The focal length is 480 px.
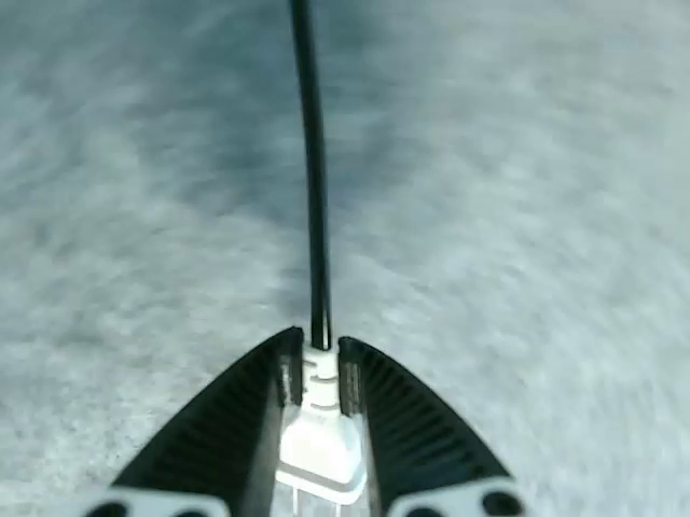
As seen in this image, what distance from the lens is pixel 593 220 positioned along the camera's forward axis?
18.3 centimetres

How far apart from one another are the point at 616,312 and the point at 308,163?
145mm

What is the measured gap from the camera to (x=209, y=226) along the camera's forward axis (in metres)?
0.143

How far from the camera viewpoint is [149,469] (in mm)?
79

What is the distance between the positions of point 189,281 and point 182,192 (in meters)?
0.027

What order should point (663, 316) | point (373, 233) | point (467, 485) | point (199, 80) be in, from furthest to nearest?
point (663, 316)
point (373, 233)
point (199, 80)
point (467, 485)

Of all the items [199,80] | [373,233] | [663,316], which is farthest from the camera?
[663,316]

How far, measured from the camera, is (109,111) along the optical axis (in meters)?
0.126

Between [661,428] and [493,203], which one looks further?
[661,428]

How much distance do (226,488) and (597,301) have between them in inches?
6.64

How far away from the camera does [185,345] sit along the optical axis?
152 millimetres

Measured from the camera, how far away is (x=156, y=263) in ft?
0.467

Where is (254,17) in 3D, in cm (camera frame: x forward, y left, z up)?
(12.7, 2.7, 6.3)

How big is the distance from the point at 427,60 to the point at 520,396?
0.451 ft

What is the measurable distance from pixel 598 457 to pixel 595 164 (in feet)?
0.464

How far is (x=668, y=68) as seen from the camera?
17.1 cm

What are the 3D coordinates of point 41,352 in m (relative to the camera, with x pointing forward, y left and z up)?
(0.141, 0.091, -0.027)

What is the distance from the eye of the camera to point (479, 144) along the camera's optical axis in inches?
6.24

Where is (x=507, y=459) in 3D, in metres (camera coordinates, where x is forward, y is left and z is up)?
(0.212, -0.065, -0.087)

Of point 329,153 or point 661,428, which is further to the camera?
point 661,428

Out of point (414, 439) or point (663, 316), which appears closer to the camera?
point (414, 439)

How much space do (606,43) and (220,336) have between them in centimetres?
15.7

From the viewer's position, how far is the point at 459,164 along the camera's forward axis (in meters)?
0.159
